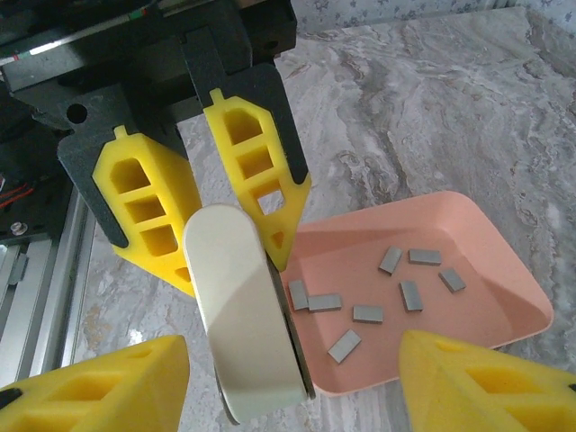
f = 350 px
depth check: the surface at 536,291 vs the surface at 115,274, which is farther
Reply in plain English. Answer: Comparing the surface at 115,274 and the surface at 536,291, the more distant object is the surface at 115,274.
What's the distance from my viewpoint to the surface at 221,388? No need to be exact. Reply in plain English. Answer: The surface at 221,388 lies at roughly 96 mm from the camera.
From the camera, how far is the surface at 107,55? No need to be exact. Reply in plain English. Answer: The distance from the camera to the surface at 107,55 comes out to 101 mm.
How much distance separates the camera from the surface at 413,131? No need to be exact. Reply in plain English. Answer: The surface at 413,131 lies at roughly 426 mm from the camera.
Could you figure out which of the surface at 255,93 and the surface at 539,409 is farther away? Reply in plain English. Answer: Of the surface at 255,93 and the surface at 539,409, the one farther from the camera is the surface at 255,93.
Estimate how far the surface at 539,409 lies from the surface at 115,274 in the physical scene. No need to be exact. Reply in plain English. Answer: Between the surface at 115,274 and the surface at 539,409, the distance is 328 mm.
